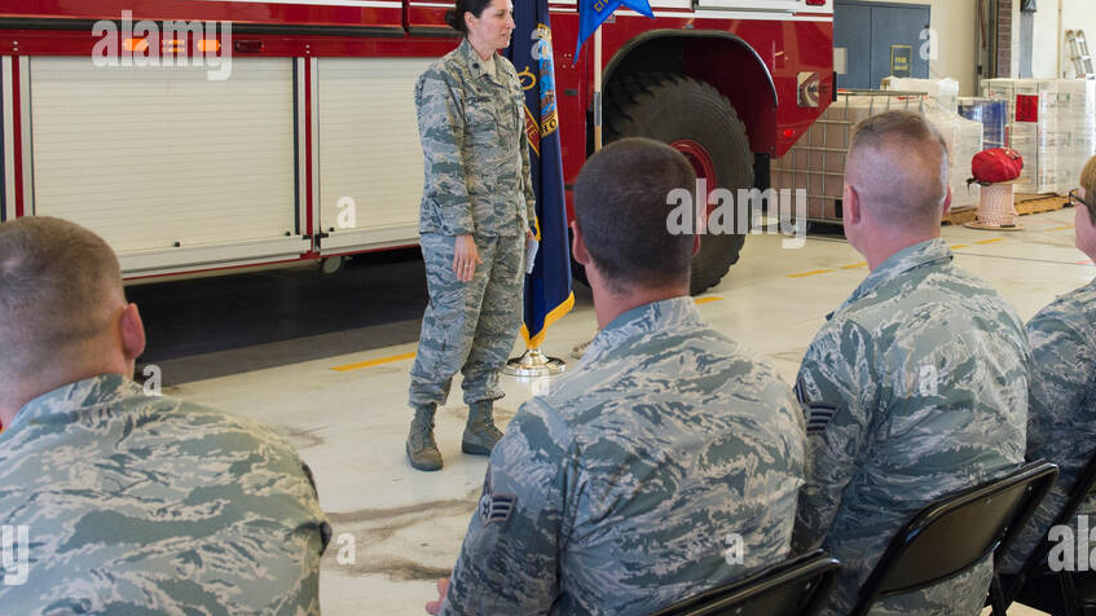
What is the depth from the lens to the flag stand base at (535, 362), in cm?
702.7
